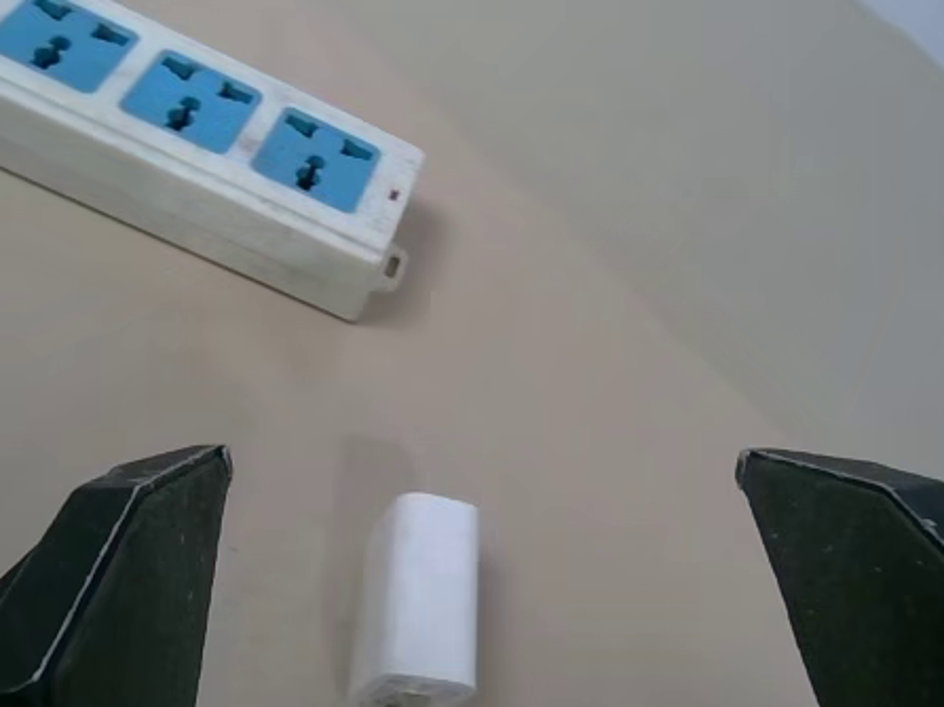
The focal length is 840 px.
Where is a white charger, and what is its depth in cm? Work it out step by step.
Location: (423, 602)
Edge pixels: (355, 627), (479, 638)
Size in the image = √((479 − 355)² + (638 − 627)²) = 124 px
True size ≈ 3.2 cm
Depth = focal length × true size ÷ size in the image = 840 × 3.2 ÷ 124 = 21.7 cm
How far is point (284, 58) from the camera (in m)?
0.34
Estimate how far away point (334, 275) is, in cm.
25.8
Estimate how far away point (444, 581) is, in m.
0.20
